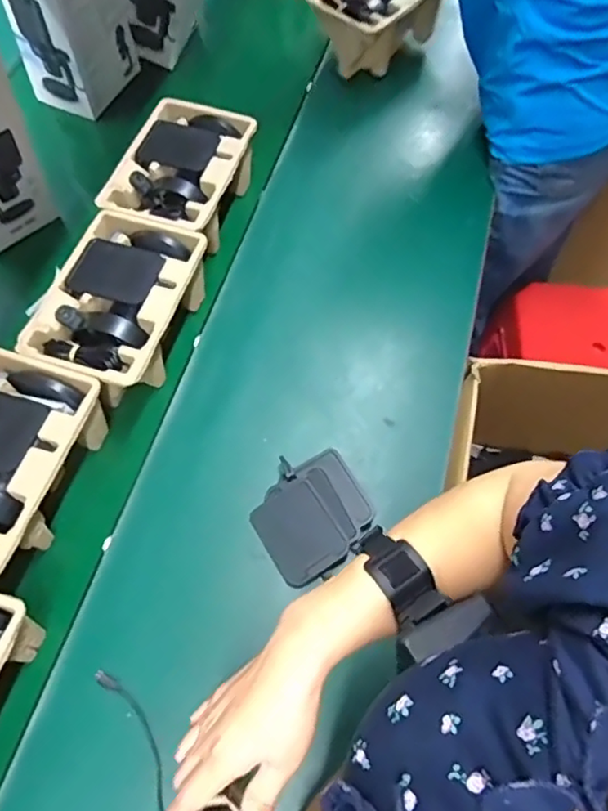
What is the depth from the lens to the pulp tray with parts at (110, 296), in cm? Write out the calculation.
Edge pixels: (203, 235), (104, 402)
Physical span across the view: about 24.4 cm
Span in pixels = sqrt((203 - 104)^2 + (402 - 235)^2) = 194 px
Focal length: about 590 px
Depth = focal length * physical span / span in pixels = 590 * 24.4 / 194 = 74.2 cm
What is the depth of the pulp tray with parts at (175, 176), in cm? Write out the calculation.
Edge pixels: (208, 106), (160, 224)
Physical span across the view: about 18.2 cm
Span in pixels = sqrt((208 - 160)^2 + (224 - 106)^2) = 127 px
Depth = focal length * physical span / span in pixels = 590 * 18.2 / 127 = 84.6 cm
